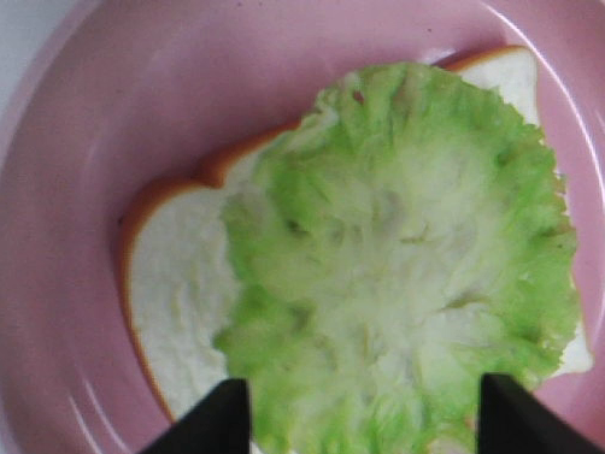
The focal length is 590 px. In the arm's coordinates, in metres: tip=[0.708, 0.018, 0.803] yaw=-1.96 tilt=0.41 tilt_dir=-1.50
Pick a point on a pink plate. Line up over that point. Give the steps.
Pink plate: at (156, 83)
Going straight down, the gripper lands at: (305, 356)
Offset right in the image ≈ -0.033 m
Offset up in the image ≈ 0.069 m
Image right, in the arm's axes = (cos(yaw), sin(yaw)) = (cos(-1.96), sin(-1.96)) = (-0.379, -0.925)
Image up, in the arm's axes = (-sin(yaw), cos(yaw)) = (0.925, -0.379)
Move = offset right · image right + offset up · image up = -0.033 · (-0.379, -0.925) + 0.069 · (0.925, -0.379) = (0.076, 0.004) m
Target = tip + move = (0.708, 0.018) + (0.076, 0.004) = (0.784, 0.022) m
Distance to move = √(0.076² + 0.004²) = 0.076 m
Lined up before the move (within 0.02 m)? 0.076 ≥ 0.02, so no
